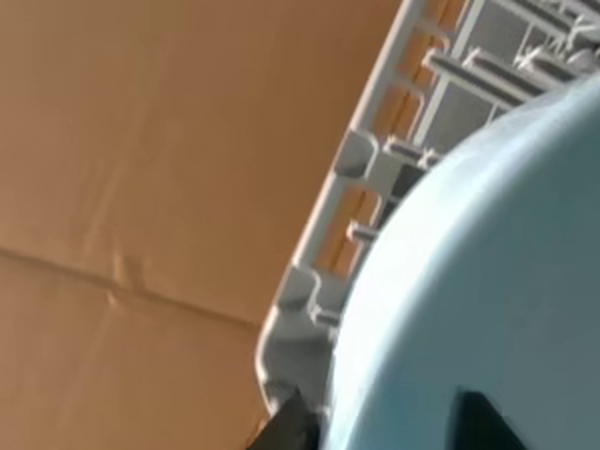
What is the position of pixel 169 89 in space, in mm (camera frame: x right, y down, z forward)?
(-111, -118, 575)

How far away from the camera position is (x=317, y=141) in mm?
612

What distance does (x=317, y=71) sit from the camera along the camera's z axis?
0.595m

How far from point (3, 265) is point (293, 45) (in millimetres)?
314

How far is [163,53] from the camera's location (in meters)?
0.566

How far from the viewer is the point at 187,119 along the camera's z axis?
23.03 inches

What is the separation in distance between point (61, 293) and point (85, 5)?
9.80 inches

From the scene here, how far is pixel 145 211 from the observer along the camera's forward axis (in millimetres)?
599

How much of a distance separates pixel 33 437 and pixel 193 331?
0.561 feet

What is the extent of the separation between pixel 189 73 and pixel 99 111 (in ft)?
0.267

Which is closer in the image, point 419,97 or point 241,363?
point 419,97

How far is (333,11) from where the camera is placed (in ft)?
1.914

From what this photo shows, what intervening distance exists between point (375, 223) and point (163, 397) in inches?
13.09

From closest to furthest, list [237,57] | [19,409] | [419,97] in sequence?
1. [419,97]
2. [237,57]
3. [19,409]

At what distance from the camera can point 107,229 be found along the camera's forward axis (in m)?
0.598

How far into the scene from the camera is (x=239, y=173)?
1.988ft

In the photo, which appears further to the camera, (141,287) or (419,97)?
(141,287)

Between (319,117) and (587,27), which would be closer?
(587,27)

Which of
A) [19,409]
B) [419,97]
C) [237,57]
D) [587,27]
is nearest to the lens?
[587,27]

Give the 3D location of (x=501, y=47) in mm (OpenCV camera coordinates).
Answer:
(132, -117, 409)

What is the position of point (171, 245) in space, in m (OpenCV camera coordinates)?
(-0.115, 0.018, 0.613)

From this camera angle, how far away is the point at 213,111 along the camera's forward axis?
58.7cm

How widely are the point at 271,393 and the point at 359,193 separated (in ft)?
0.447
